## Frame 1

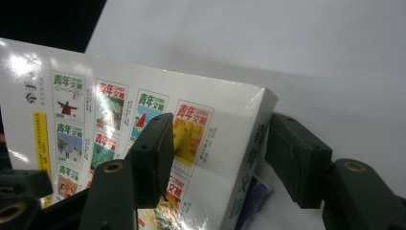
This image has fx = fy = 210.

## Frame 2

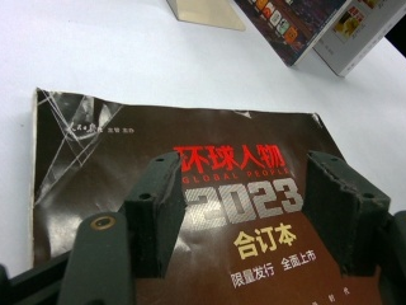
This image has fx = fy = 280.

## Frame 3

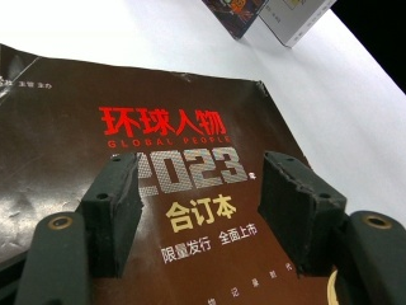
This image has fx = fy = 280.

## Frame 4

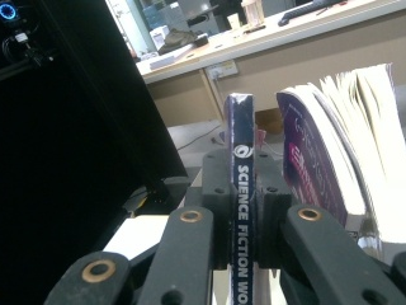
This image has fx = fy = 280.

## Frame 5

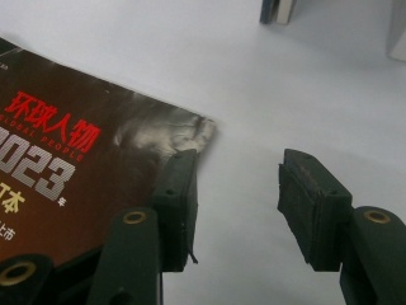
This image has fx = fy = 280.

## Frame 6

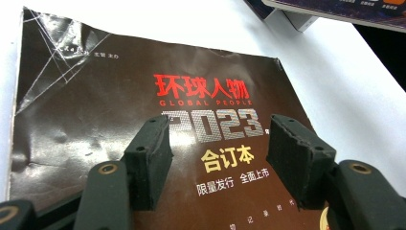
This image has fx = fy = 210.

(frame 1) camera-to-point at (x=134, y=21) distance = 29 centimetres
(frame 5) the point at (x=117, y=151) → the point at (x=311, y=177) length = 12 centimetres
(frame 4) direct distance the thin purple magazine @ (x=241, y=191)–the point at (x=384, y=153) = 10 centimetres
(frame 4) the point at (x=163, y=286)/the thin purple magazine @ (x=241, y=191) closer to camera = the point at (x=163, y=286)
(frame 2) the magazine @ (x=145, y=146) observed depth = 15 centimetres
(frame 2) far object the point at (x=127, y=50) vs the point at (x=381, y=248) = the point at (x=127, y=50)
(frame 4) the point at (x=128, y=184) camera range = 180 centimetres
